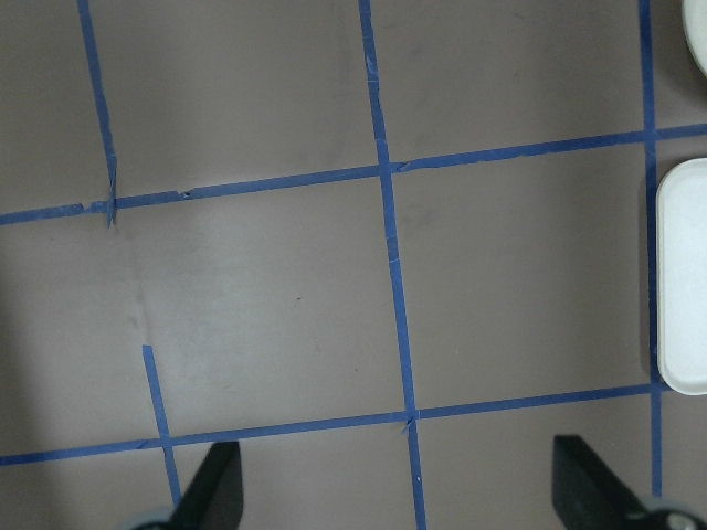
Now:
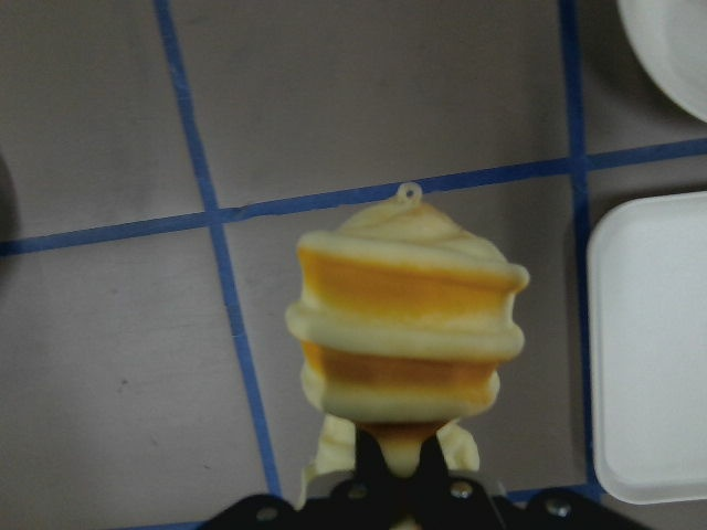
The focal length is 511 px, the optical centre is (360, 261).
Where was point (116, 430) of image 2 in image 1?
[288, 338]
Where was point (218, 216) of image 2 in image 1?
[388, 168]
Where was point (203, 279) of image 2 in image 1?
[371, 216]
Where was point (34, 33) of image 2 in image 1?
[268, 30]
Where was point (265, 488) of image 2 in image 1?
[401, 388]
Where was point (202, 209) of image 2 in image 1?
[377, 162]
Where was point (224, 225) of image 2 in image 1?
[392, 175]
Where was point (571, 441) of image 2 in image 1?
[640, 348]
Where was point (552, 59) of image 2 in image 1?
[634, 62]
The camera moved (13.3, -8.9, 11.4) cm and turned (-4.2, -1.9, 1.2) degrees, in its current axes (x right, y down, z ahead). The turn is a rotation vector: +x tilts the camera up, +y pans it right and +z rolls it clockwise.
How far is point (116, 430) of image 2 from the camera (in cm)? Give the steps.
Same point in image 1: (288, 338)
Lens distortion: small
With the camera's turn undone = (288, 338) rotated by (4.2, 1.9, -1.2) degrees = (307, 301)
Shift in x = 307 - 116 = 191 px
Pixels from centre = 307 - 360 = -53 px
Depth = (focal length · move right - pixels from centre · move ahead) / shift = (511 · 13.3 - (-53) · 11.4) / 191 = (6796.3 - (-604.2)) / 191 = 7400.5 / 191 = 38.7 cm
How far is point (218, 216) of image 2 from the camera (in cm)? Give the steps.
Same point in image 1: (388, 168)
Lens distortion: small
With the camera's turn undone = (388, 168) rotated by (4.2, 1.9, -1.2) degrees = (403, 128)
Shift in x = 403 - 218 = 185 px
Pixels from centre = 403 - 360 = 43 px
Depth = (focal length · move right - pixels from centre · move ahead) / shift = (511 · 13.3 - 43 · 11.4) / 185 = (6796.3 - 490.2) / 185 = 6306.1 / 185 = 34.1 cm
